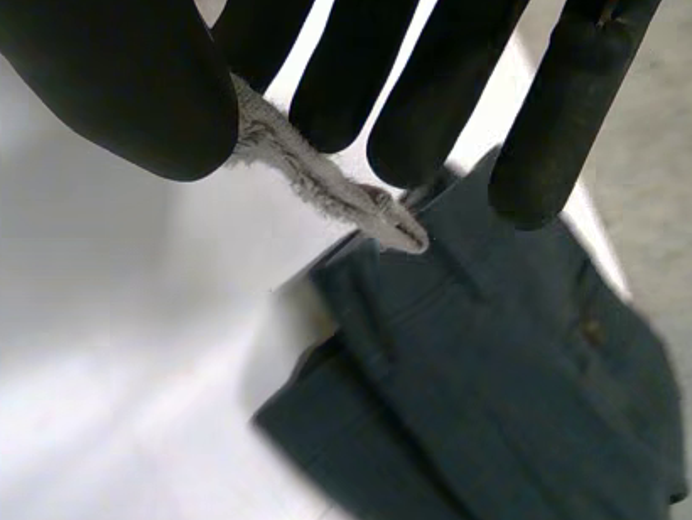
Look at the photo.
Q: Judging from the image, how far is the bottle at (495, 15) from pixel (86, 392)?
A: No bottle in this image.
Q: Where in the image do you see a dark blue folded garment, and how far from the camera (in m)?
A: (495, 433), 0.309 metres
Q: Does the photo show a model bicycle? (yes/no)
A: No.
Q: Estimate how far from the lens pixel (208, 434) is.
A: 0.317 metres.
